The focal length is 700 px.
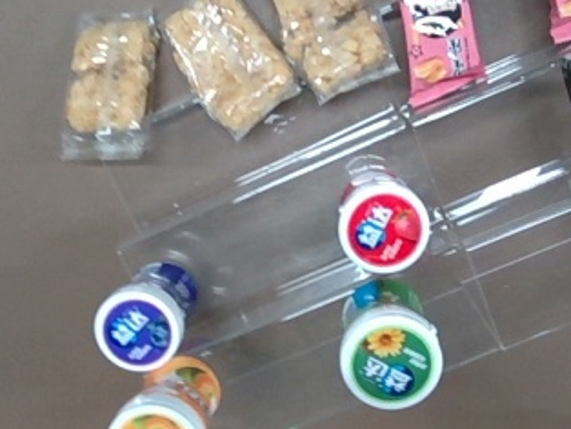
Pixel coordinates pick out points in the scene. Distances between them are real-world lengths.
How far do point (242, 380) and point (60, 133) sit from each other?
0.871ft

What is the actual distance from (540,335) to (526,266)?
0.06 metres

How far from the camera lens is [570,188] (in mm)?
570

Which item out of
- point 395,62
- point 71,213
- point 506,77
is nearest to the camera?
point 395,62

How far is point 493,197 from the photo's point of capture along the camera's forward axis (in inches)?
22.79

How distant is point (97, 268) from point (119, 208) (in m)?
0.06

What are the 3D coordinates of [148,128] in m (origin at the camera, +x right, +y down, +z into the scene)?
(-0.108, -0.067, 0.562)

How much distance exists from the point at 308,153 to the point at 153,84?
5.40 inches

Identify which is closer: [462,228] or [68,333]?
[462,228]

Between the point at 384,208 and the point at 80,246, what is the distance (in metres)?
0.31

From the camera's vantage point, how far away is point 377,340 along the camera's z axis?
37.0 cm

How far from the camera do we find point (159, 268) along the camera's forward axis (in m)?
0.50

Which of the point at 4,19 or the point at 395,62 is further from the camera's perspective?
the point at 4,19

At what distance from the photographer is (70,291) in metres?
0.62

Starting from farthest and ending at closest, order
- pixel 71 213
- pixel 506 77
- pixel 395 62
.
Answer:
pixel 71 213
pixel 506 77
pixel 395 62

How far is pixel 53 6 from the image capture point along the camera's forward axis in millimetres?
581

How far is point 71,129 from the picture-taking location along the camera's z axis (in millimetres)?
551

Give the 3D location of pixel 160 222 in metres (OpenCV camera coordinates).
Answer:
(-0.107, 0.008, 0.604)

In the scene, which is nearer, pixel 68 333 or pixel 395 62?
pixel 395 62

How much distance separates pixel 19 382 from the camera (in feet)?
2.10

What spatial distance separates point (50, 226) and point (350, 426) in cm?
32.0

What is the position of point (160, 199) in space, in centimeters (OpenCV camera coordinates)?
(-10.6, -1.2, 60.1)

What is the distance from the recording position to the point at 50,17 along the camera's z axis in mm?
583
